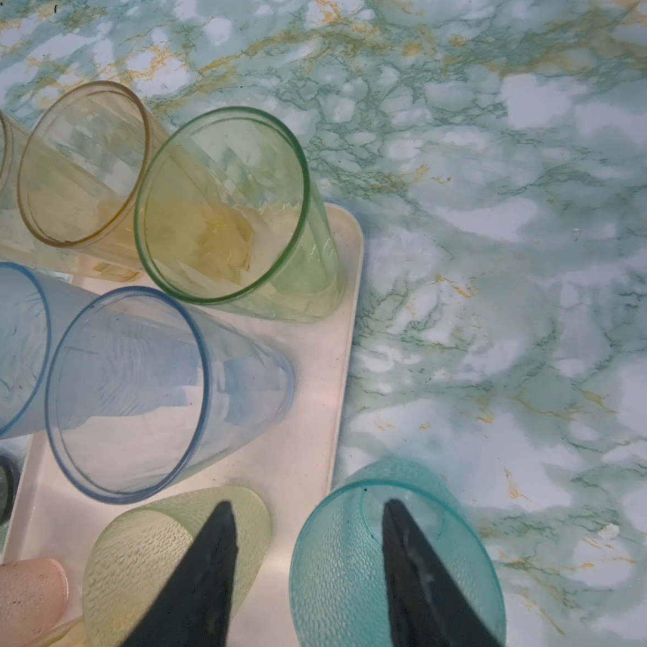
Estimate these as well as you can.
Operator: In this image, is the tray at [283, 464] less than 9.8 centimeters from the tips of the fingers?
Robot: No
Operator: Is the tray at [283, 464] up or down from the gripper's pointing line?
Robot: Down
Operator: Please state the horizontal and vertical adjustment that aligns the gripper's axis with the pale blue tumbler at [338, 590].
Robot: 1.5 centimeters to the right, 7.0 centimeters down
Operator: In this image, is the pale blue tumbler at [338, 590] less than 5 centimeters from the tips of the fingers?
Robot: No
